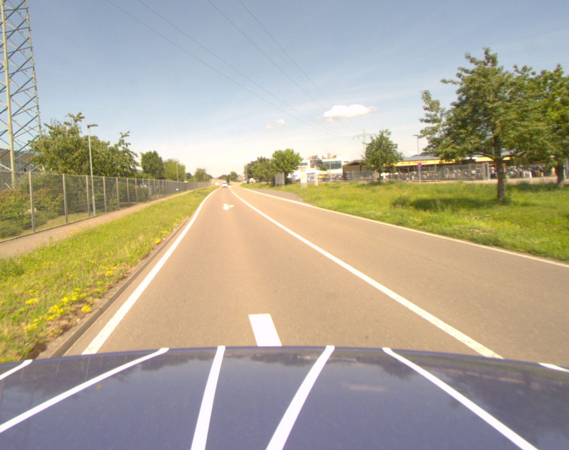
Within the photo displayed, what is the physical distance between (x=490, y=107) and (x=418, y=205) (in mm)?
5722

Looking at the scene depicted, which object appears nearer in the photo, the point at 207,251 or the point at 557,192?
the point at 207,251

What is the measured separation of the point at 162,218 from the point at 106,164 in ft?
27.7

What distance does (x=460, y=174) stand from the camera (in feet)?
172

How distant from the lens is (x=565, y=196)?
56.1ft

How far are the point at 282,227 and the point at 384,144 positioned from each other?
80.2 feet

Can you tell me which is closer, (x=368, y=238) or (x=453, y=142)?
(x=368, y=238)

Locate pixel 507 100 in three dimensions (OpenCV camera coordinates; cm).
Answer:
(791, -463, 1315)

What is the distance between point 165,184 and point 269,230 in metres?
29.7

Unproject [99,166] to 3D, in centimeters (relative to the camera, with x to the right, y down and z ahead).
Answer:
(-1191, -361, 1850)

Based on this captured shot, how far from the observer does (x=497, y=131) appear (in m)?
11.8

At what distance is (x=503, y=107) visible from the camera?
11761 mm

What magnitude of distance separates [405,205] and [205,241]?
11.1 meters

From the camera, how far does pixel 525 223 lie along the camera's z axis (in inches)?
449

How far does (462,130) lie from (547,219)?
3909mm

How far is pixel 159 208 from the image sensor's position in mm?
19010

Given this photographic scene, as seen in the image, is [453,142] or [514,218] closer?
[514,218]

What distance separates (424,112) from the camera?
13.8 m

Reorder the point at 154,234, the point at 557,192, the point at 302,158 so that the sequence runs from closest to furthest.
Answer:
1. the point at 154,234
2. the point at 557,192
3. the point at 302,158

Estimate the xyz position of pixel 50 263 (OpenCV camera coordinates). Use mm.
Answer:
(-4781, 834, 5910)

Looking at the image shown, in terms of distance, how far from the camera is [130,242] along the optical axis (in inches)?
321

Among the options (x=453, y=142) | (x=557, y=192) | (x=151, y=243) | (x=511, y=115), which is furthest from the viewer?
(x=557, y=192)

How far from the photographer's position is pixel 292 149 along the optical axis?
64066 millimetres
